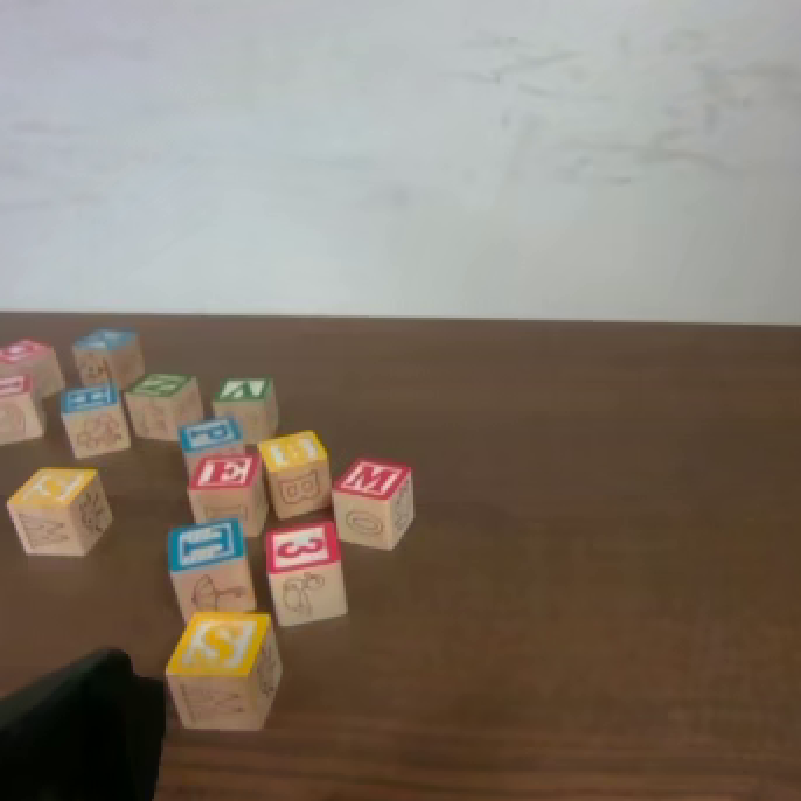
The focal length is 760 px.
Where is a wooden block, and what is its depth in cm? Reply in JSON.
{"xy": [225, 666], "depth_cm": 27.3}
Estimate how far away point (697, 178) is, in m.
0.577
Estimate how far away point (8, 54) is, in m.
0.533
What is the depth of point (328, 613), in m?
0.335
